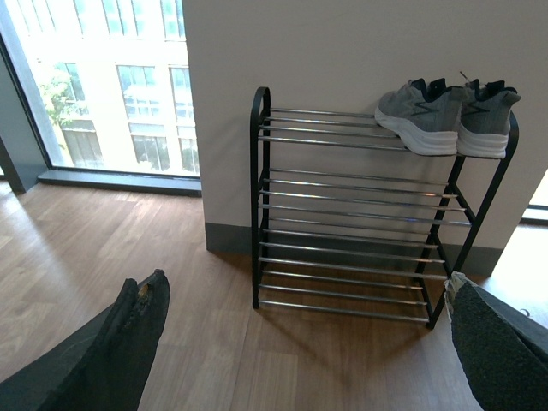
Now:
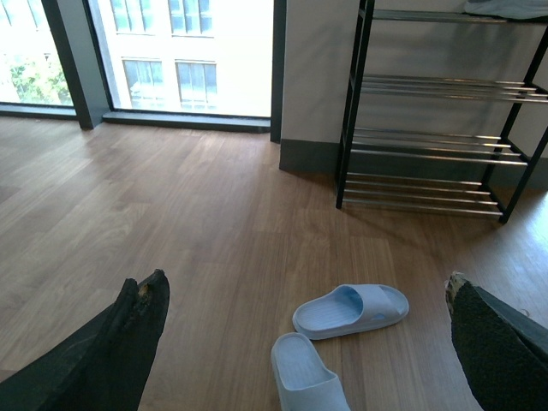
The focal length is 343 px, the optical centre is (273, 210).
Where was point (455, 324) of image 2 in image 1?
on the gripper
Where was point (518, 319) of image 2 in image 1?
on the gripper
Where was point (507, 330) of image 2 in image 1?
on the gripper
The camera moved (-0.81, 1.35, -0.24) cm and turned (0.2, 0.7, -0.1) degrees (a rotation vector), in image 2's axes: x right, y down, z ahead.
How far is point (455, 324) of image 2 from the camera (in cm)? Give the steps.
In image 1: it moves with the camera, so can't triangulate
Depth ≈ 9.1 cm
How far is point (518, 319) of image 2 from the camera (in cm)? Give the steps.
In image 1: it moves with the camera, so can't triangulate
Depth ≈ 7.6 cm
